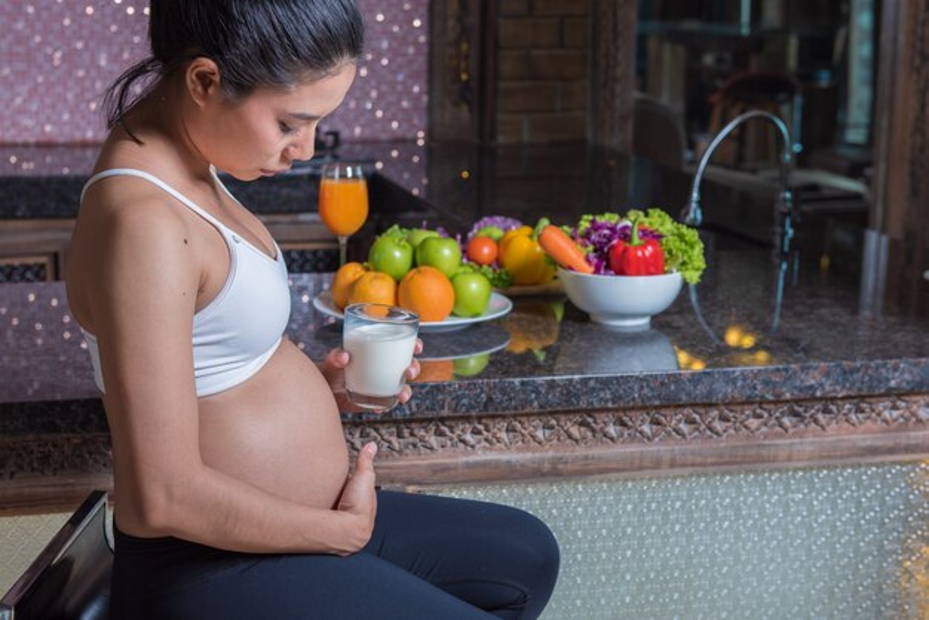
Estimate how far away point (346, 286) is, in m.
2.37
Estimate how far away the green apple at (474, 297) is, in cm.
234.0
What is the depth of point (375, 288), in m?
2.32
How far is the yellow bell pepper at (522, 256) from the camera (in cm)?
260.7
